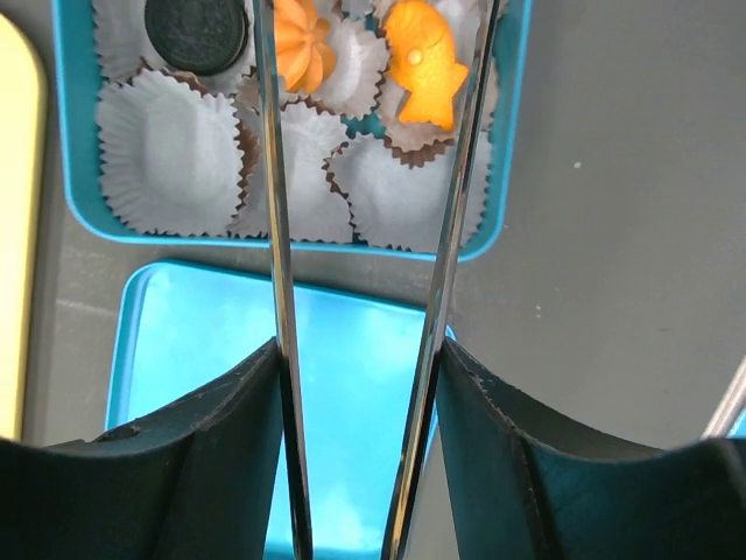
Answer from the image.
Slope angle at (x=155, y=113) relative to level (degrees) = 43 deg
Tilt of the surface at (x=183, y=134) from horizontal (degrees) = 22 deg
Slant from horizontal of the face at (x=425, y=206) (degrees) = 7 deg
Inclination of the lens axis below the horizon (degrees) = 77 deg
